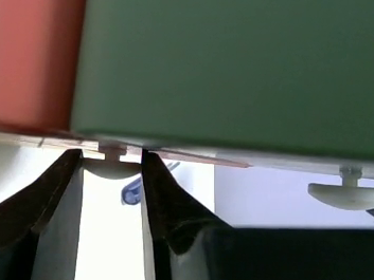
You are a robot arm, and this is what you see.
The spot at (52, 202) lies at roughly 9.4 cm from the camera.
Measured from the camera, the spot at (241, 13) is 5.3 cm away.
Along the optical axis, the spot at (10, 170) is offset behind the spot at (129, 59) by 20.4 cm.
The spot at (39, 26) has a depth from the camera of 5.5 cm.
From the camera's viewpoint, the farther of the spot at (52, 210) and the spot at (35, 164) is the spot at (35, 164).
